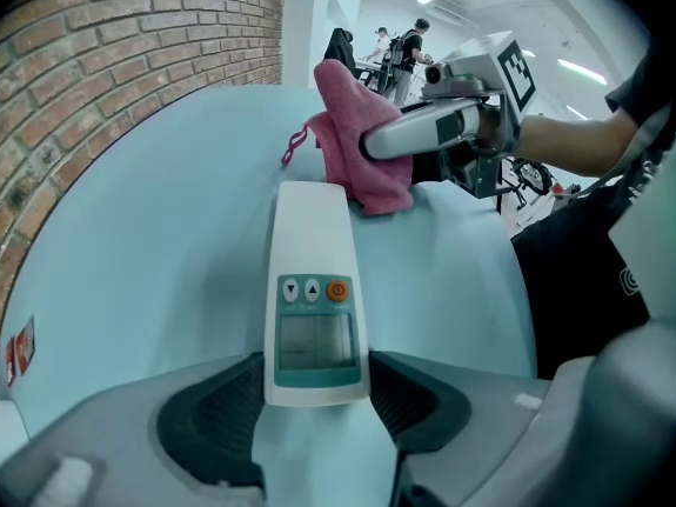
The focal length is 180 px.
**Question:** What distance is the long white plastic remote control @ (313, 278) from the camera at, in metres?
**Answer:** That's 0.100 m.

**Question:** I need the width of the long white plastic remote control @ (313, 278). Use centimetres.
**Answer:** Best guess: 5.2 cm.

